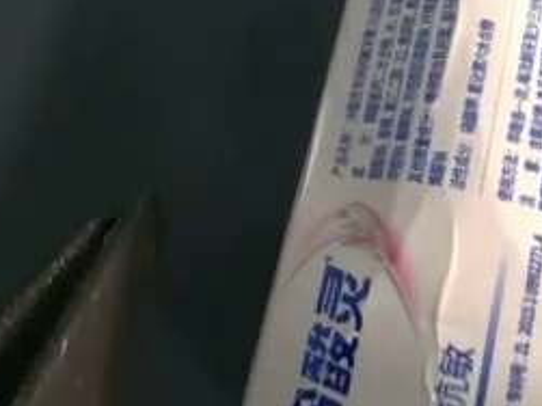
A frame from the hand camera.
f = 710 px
How far from the camera would you say the white box @ 443,180 is? In meters, please. Tell me briefly.
Answer:
I'd say 0.095 metres.
camera to point 122,262 distance pls
In meters, please. Tell me briefly.
Answer:
Roughly 0.107 metres.
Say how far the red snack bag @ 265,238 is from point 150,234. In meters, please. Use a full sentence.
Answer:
I can't answer that: there isn't a red snack bag in the photo.
